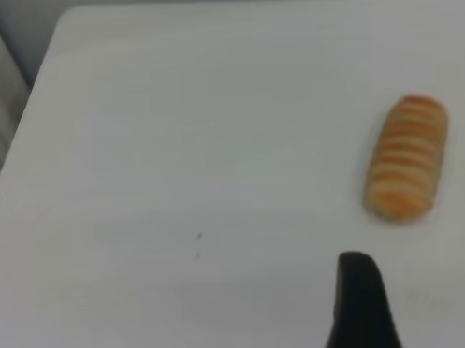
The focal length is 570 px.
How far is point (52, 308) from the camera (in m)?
0.506
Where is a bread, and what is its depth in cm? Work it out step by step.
Position in the image: (405, 168)
Endpoints: (375, 150), (440, 166)
Size in the image = √((440 − 375)² + (166 − 150)²) = 67 px
True size ≈ 6.3 cm
Distance from the camera = focal length × true size ÷ size in the image = 570 × 6.3 ÷ 67 = 53.6 cm
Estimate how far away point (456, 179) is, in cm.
57.3
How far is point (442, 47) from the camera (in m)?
0.696
